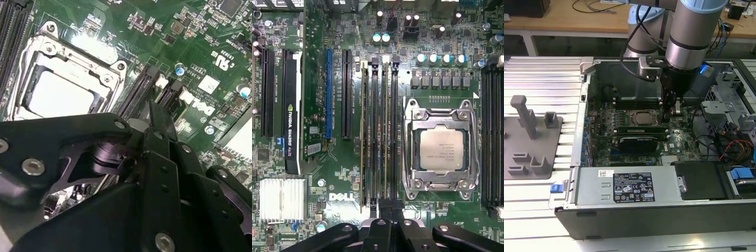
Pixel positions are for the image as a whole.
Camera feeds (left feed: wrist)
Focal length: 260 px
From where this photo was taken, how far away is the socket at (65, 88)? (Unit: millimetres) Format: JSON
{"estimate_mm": 200}
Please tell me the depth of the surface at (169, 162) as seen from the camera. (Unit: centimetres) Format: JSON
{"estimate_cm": 10.4}
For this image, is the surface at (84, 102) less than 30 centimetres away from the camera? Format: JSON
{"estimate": true}
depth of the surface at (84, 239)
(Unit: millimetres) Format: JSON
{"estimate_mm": 63}
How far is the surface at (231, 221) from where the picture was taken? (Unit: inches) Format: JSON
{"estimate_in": 3.3}
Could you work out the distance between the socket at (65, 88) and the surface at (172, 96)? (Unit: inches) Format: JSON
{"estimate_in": 3.2}
